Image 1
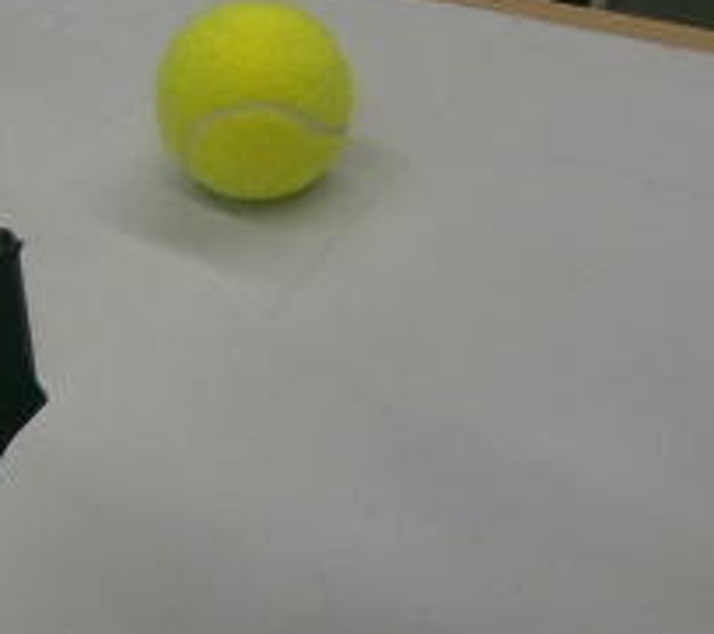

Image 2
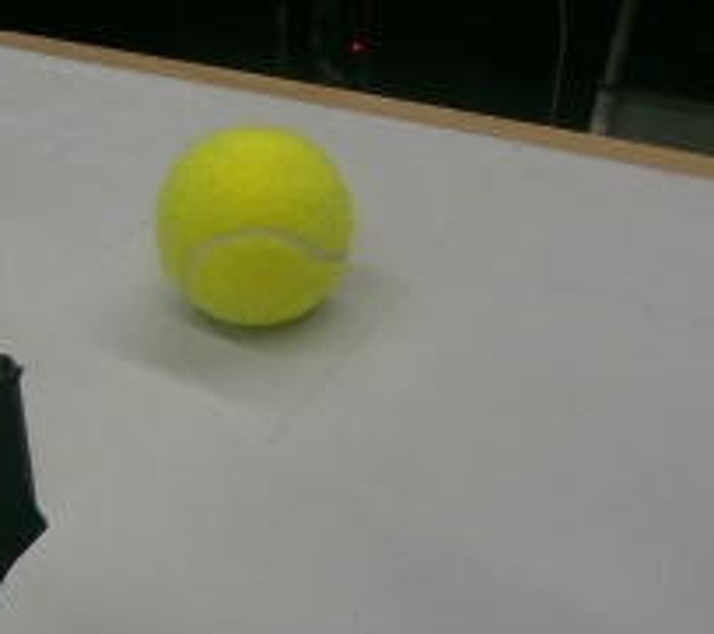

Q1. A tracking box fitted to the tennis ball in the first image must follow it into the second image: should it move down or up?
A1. down

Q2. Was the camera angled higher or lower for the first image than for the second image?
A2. lower

